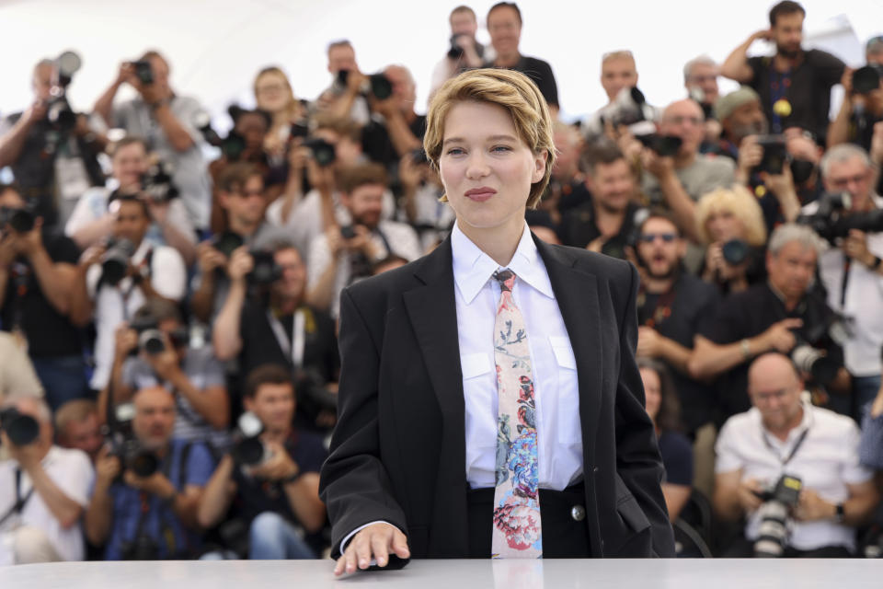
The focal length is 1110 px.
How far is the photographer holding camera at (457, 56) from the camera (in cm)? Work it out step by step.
Endpoints: (458, 6), (432, 96)
Actual span ≈ 35.6 cm
Span in the image = √((458 − 432)² + (96 − 6)²) = 94 px
Distance from the camera = focal length × actual span ÷ span in the image = 1110 × 35.6 ÷ 94 = 420.4 cm
